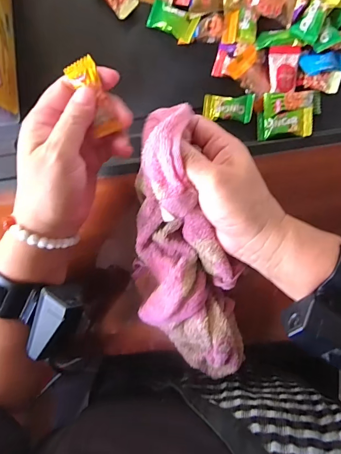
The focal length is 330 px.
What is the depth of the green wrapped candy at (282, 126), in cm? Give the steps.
Endpoints: (256, 126), (313, 121)
Real span: about 5.6 cm
Span in pixels = sqrt((313 - 256)^2 + (126 - 121)^2) = 57 px
Distance = focal length * real span / span in pixels = 330 * 5.6 / 57 = 32.4 cm
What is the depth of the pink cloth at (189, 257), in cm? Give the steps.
Endpoints: (184, 103), (191, 366)
Real span: about 23.3 cm
Span in pixels = sqrt((191 - 184)^2 + (366 - 103)^2) = 263 px
Distance = focal length * real span / span in pixels = 330 * 23.3 / 263 = 29.2 cm
